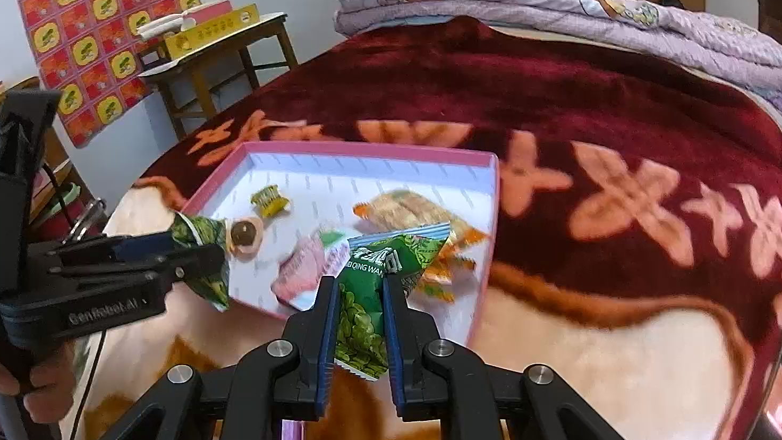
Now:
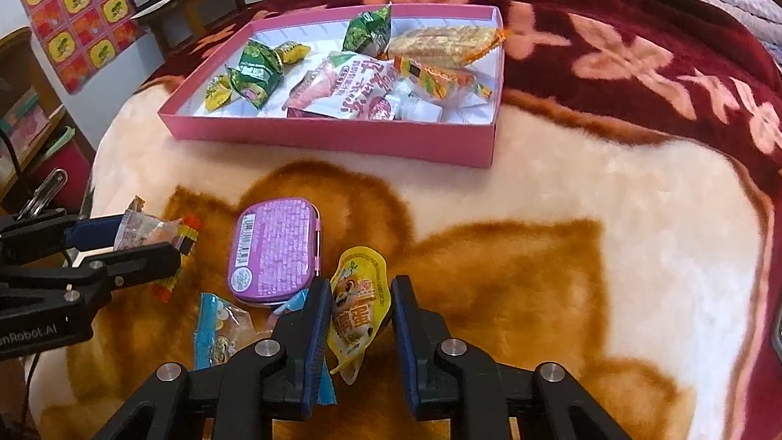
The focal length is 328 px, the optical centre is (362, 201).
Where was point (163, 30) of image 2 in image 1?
[170, 88]
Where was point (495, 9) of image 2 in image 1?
[493, 156]
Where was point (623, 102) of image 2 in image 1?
[616, 267]
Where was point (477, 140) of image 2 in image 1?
hidden
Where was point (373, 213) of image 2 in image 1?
[350, 407]
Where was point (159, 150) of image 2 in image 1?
hidden
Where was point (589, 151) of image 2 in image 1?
[565, 343]
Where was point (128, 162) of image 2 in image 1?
hidden
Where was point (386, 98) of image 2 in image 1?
hidden
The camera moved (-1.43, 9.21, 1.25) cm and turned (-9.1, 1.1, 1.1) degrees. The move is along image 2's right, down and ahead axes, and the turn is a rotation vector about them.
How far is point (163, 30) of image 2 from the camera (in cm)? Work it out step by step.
Same point in image 1: (170, 88)
Lens distortion: too large to triangulate
Estimated depth ≈ 114.9 cm
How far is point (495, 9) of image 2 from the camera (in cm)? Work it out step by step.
Same point in image 1: (493, 156)
Lens distortion: too large to triangulate
Estimated depth ≈ 23.9 cm
